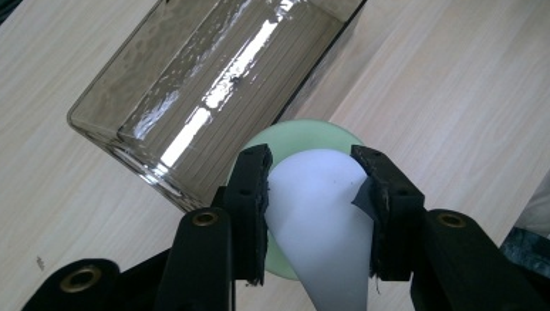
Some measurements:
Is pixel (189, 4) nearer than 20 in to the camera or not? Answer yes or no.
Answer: yes
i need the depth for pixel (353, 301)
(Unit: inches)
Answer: approximately 3.1 in
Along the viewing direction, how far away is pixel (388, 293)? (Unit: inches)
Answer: approximately 12.3 in
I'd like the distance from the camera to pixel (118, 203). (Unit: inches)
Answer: approximately 13.3 in
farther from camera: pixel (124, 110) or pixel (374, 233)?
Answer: pixel (124, 110)
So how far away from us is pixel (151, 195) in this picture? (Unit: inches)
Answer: approximately 13.3 in
